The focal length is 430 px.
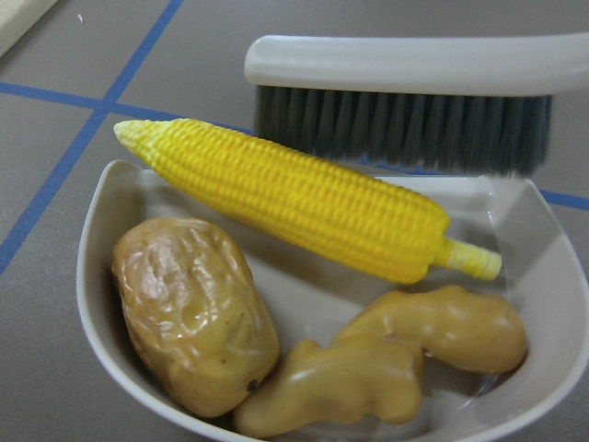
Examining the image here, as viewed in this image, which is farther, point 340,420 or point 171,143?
point 171,143

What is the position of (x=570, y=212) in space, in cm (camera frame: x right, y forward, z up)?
(17.5, 27.1, 0.7)

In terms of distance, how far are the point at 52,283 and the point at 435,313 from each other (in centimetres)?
18.9

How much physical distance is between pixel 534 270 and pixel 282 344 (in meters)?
0.138

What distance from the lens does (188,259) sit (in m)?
0.171

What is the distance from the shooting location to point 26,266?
0.223 m

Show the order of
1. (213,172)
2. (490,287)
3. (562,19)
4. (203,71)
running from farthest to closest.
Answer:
(562,19), (203,71), (490,287), (213,172)

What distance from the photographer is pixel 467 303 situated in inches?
7.56

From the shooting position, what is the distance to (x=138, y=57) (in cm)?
32.5

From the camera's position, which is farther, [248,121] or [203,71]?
[203,71]

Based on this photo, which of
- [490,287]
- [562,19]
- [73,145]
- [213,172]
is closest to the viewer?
[213,172]

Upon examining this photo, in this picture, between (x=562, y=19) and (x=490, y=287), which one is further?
(x=562, y=19)

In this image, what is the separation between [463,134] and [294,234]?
0.292ft

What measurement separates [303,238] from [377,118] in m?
0.065

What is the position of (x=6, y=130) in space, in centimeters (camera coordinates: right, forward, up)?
(-18.6, 27.5, 6.0)

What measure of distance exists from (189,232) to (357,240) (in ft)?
0.250

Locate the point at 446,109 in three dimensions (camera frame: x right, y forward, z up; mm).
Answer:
(67, 188, 50)

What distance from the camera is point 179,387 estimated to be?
0.157m

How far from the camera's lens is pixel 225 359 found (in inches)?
6.17

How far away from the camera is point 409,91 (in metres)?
0.178

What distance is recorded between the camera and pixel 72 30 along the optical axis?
33.8 cm

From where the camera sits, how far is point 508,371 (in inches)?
7.68

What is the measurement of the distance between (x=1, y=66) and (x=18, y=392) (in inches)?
9.47
